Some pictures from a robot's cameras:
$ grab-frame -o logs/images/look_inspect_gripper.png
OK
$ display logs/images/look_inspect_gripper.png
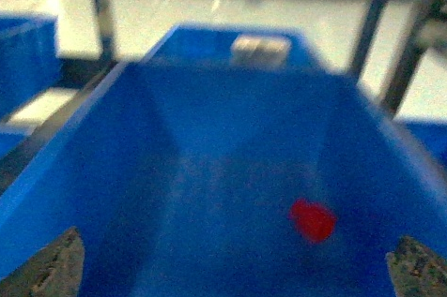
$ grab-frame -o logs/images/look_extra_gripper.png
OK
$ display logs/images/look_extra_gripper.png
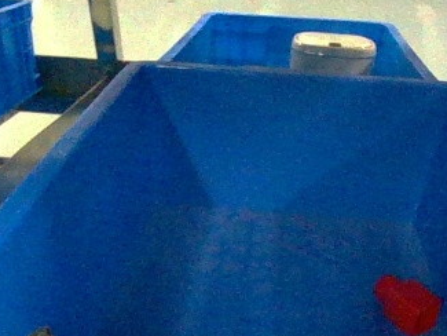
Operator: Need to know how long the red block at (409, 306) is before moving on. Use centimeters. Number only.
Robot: 6.4
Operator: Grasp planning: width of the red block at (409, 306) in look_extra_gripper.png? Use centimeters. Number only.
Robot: 4.5
